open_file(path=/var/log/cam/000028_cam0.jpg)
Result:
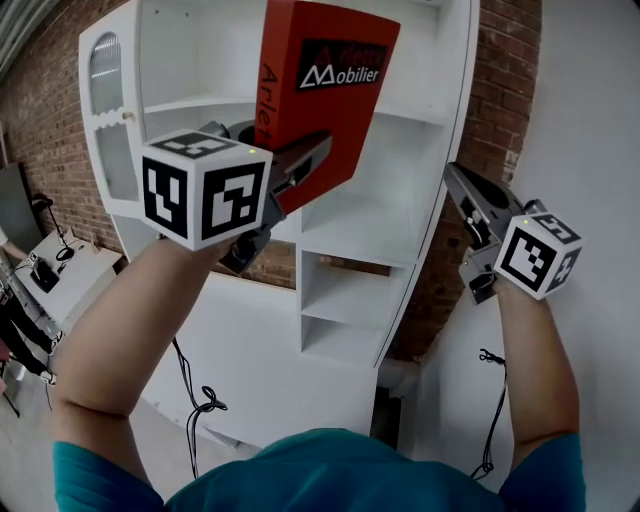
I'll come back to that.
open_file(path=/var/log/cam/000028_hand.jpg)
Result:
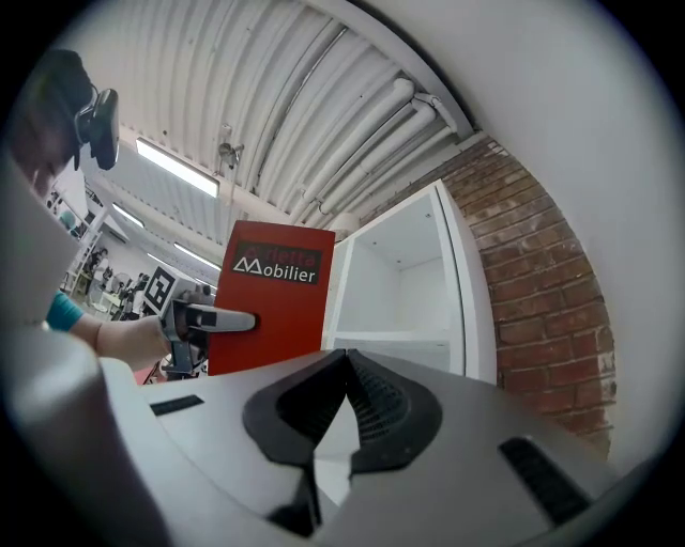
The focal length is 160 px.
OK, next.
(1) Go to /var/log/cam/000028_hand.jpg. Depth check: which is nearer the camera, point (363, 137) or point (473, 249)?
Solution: point (473, 249)
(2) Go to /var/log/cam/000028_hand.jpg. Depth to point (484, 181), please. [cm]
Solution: roughly 50 centimeters
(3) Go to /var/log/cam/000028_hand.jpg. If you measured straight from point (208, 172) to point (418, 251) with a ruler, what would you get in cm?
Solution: roughly 228 centimeters
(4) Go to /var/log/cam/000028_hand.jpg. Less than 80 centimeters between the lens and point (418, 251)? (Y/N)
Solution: Y
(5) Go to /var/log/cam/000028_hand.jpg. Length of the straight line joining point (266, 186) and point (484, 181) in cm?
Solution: roughly 188 centimeters
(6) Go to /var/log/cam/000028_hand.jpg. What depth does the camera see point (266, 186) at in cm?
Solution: roughly 155 centimeters
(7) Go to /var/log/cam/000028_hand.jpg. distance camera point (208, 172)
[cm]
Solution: roughly 136 centimeters
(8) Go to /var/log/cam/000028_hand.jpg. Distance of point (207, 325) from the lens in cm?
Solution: roughly 18 centimeters
